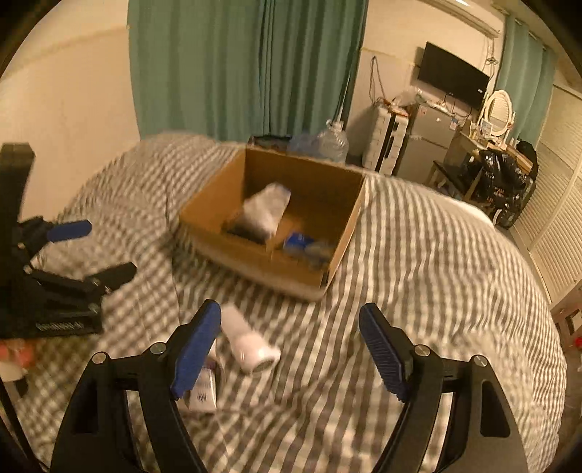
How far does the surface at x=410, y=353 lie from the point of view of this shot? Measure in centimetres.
6.9 centimetres

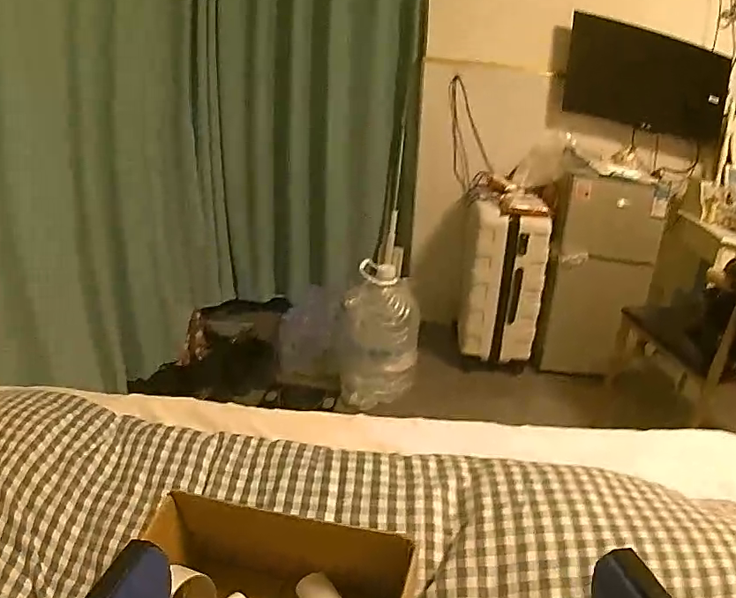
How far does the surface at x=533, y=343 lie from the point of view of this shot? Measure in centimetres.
205.4 centimetres

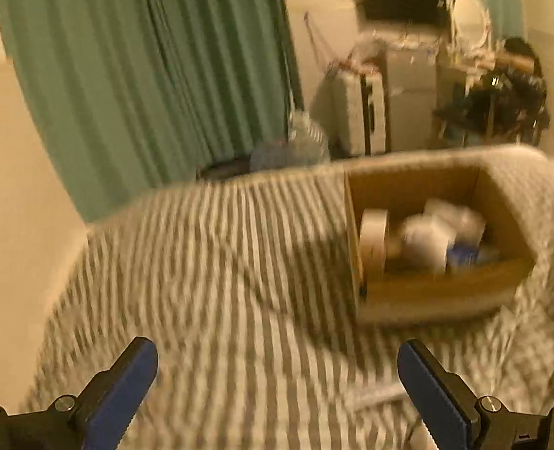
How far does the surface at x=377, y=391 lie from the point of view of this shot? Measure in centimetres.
26.7 centimetres

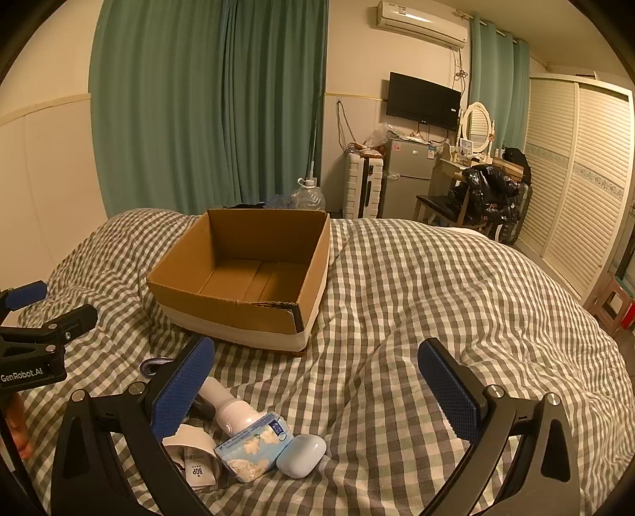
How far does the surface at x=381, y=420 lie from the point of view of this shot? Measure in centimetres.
18.2 centimetres

